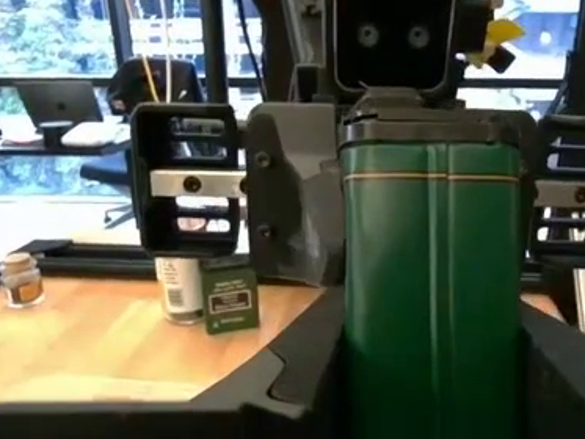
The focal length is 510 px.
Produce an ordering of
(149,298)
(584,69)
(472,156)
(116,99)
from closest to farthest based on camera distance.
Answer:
(472,156), (584,69), (149,298), (116,99)

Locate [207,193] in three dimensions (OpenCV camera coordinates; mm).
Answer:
(-30, -9, 189)

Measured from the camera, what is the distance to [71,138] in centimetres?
200.1

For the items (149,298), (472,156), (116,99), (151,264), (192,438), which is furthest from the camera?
(116,99)

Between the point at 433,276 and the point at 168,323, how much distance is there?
1.833 feet

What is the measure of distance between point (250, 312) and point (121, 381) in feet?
0.47

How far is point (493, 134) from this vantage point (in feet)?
0.25

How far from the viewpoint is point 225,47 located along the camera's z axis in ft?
3.56

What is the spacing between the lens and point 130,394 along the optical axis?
19.15 inches

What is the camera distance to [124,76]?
112.51 inches

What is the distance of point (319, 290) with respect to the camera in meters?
0.66

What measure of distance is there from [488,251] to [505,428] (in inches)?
1.10

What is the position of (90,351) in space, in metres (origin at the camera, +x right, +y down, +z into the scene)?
(-0.207, 0.138, 0.556)

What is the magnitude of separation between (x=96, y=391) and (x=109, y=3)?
3.24m

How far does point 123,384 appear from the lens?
50.0 centimetres

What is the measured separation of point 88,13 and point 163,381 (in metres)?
3.29

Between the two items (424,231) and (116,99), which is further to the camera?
(116,99)

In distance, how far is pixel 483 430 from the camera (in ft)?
0.25

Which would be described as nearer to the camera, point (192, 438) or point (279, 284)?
point (192, 438)

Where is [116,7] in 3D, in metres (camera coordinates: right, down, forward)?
(-1.052, -1.291, 3.248)

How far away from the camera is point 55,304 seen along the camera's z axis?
2.153ft

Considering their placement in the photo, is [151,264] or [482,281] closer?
[482,281]

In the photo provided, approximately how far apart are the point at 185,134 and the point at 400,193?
12.7cm
